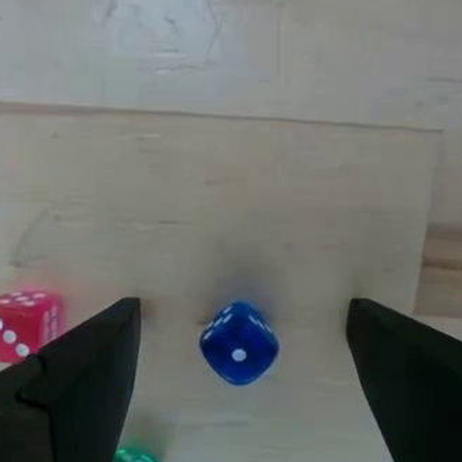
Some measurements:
How wide do my fingers need to spread to hold the small blue plastic die at column 238, row 341, in centimetres? Answer in a sentence.
Answer:
To fit around the small blue plastic die at column 238, row 341, the fingers should spread 1.6cm.
